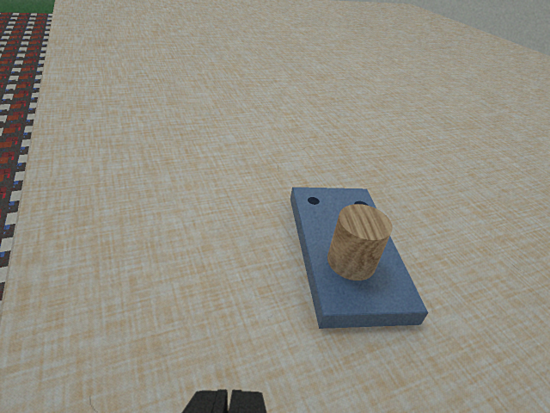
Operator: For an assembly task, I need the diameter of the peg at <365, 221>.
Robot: 3 cm
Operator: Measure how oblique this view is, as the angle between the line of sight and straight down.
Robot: 51 deg
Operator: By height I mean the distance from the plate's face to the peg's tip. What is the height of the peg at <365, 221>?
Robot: 3 cm
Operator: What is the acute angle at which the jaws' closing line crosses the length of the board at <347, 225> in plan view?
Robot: 82 deg
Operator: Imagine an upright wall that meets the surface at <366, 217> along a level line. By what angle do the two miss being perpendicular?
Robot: 0 deg
